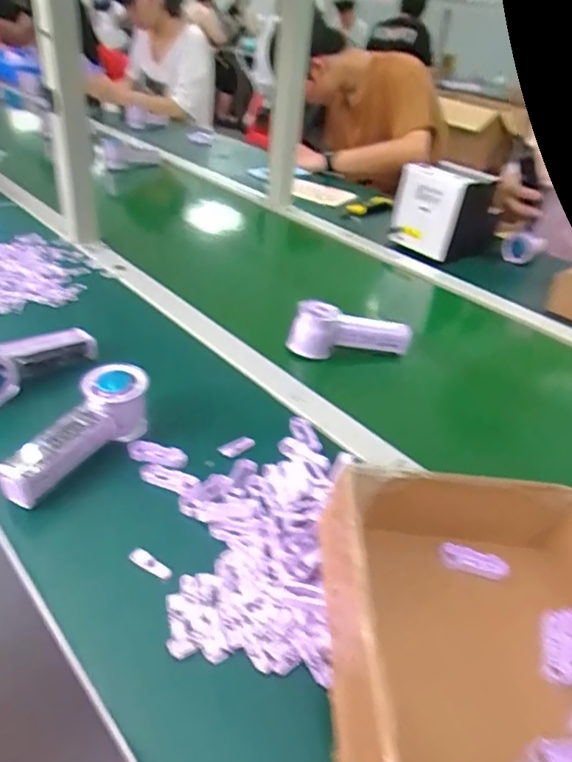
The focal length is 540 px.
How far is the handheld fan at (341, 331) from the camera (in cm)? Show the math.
Opposite edges: (291, 324), (404, 354)
Physical size ≈ 15.7 cm
Size in the image = √((404 − 291)² + (354 − 324)²) = 117 px
Distance = focal length × physical size ÷ size in the image = 540 × 15.7 ÷ 117 = 72.5 cm
